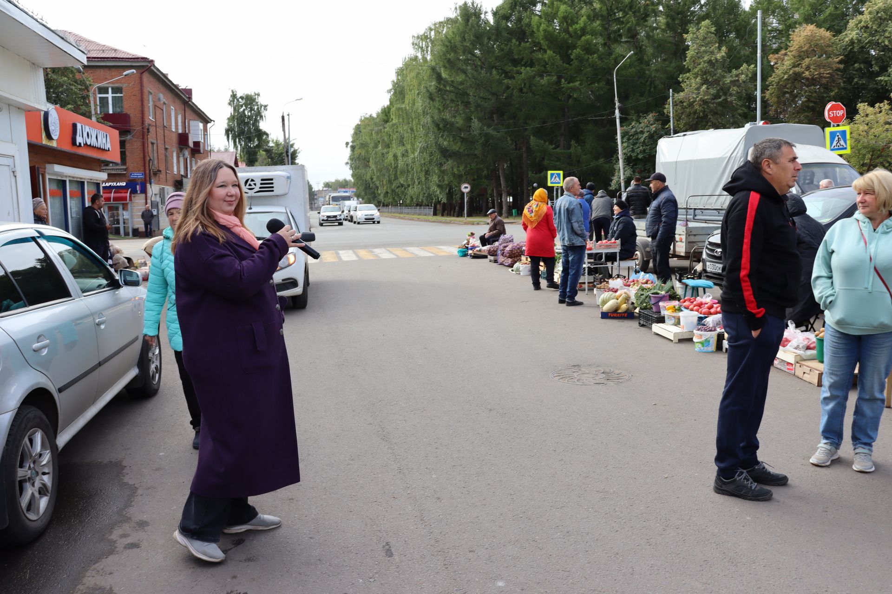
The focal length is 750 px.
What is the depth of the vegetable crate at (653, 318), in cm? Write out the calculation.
Edges: (638, 317), (664, 318)
Real size ≈ 35.7 cm
Size in the image = sqrt((664 - 638)^2 + (318 - 317)^2) = 26 px
Distance from the camera = focal length * real size / size in the image = 750 * 35.7 / 26 = 1029.8 cm
